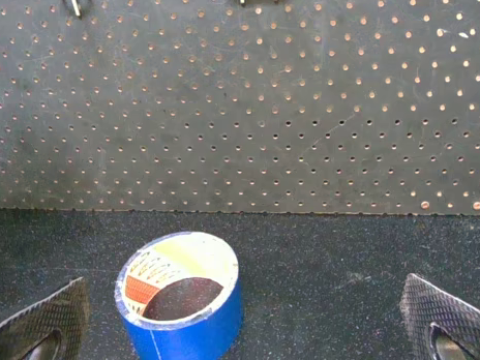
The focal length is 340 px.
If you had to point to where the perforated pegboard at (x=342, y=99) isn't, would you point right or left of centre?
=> left
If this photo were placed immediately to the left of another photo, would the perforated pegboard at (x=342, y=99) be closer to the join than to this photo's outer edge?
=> yes
